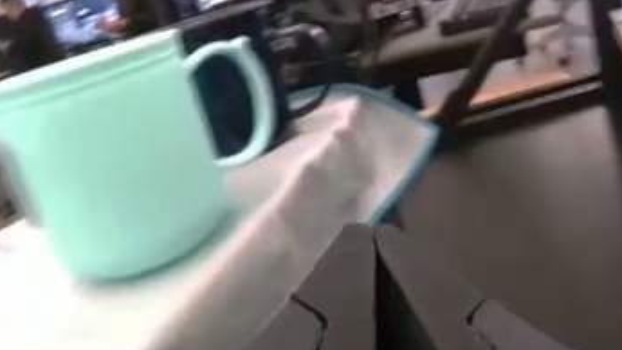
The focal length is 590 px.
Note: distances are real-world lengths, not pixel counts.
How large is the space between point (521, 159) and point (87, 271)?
0.513m

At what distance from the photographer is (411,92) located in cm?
116.7

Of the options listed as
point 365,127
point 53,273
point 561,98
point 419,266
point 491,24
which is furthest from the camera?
point 491,24

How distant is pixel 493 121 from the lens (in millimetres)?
768

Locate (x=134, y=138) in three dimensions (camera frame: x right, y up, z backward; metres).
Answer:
(-0.068, 0.014, -0.226)

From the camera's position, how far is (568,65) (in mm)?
867

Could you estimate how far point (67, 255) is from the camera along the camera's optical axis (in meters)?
0.232

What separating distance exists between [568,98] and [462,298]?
0.754m

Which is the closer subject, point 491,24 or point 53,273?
point 53,273

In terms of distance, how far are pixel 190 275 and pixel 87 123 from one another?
75mm

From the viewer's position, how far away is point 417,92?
115.8 centimetres

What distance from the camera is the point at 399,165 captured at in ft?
1.393

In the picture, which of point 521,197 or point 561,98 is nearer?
point 521,197

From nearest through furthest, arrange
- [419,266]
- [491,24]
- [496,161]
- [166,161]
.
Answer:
1. [419,266]
2. [166,161]
3. [496,161]
4. [491,24]

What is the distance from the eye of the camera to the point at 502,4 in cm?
110.2

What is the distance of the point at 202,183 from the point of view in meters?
0.258

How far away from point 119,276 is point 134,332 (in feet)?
0.126

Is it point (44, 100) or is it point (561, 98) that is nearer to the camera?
point (44, 100)

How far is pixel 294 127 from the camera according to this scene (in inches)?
15.58

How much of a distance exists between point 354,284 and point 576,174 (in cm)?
54.4

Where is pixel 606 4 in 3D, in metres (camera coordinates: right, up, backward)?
(0.367, 0.212, -0.708)

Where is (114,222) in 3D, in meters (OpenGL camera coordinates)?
(-0.076, -0.018, -0.229)

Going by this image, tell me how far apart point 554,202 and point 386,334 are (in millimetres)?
480
